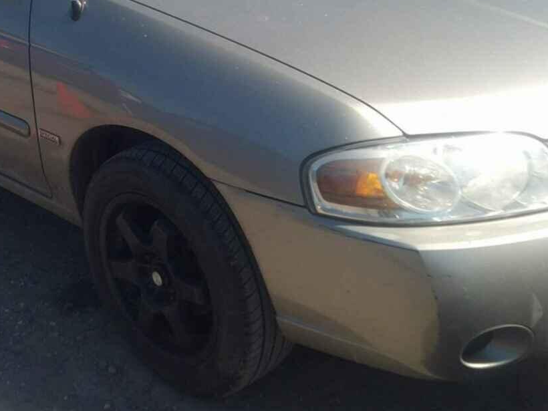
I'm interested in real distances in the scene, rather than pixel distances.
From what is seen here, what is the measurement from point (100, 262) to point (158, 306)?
0.84 ft

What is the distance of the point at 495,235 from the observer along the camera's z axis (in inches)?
85.9

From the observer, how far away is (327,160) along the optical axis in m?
2.22

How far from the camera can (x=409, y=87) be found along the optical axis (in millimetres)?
2285

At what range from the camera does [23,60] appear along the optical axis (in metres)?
2.87

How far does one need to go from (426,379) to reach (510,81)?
717 millimetres

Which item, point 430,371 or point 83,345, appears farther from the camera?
point 83,345

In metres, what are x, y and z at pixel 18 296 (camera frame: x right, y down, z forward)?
(-0.90, 0.32, 3.36)

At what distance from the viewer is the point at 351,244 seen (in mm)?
2217

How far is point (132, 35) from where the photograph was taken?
259 cm

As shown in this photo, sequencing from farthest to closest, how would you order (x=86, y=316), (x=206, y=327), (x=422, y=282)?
(x=86, y=316), (x=206, y=327), (x=422, y=282)

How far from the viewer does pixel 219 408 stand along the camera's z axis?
9.19ft

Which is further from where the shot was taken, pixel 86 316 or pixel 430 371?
pixel 86 316

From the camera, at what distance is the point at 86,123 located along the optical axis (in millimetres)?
2726

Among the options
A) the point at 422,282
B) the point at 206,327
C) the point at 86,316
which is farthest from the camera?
the point at 86,316

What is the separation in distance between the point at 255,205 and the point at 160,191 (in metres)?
0.31

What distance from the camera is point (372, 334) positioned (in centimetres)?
231

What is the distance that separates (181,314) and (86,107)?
0.64 metres

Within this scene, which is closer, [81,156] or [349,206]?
[349,206]

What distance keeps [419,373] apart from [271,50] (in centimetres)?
84

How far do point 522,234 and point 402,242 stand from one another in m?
0.26

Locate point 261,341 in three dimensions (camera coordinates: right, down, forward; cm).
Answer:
(-4, 34, 252)

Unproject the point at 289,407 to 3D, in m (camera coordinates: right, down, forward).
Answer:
(0.04, 0.57, 2.80)
